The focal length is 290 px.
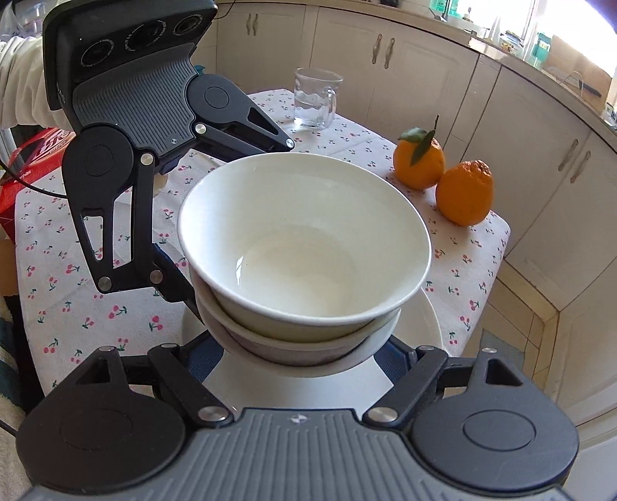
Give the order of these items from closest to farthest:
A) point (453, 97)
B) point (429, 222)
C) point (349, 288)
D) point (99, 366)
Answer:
point (99, 366) → point (349, 288) → point (429, 222) → point (453, 97)

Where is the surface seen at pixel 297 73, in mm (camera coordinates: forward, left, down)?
(384, 3, -303)

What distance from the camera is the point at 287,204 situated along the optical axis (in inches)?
5.81

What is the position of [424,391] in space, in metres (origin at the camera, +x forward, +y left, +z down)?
(0.067, -0.034, 0.034)

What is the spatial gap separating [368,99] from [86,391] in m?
1.302

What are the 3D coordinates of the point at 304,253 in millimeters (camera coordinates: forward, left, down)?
(145, -2, -6)

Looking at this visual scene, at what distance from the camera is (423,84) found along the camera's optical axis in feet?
2.807

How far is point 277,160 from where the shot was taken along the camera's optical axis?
0.456 feet

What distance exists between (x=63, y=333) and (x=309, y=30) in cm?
145.2

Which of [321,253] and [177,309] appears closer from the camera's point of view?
[321,253]

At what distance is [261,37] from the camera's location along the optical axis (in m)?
1.205

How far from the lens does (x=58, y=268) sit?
0.223m

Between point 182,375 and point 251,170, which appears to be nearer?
point 182,375

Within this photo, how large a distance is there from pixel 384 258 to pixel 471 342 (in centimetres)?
94.0

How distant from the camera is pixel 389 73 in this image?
92.3 centimetres

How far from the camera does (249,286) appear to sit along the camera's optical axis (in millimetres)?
132

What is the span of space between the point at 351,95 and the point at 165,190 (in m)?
1.112

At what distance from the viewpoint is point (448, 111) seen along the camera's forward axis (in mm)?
851

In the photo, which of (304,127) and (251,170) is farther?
(304,127)

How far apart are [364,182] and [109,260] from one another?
0.435ft

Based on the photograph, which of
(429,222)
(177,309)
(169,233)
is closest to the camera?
(177,309)

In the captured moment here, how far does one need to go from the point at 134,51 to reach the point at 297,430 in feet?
0.578

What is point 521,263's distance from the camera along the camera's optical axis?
3.026 feet
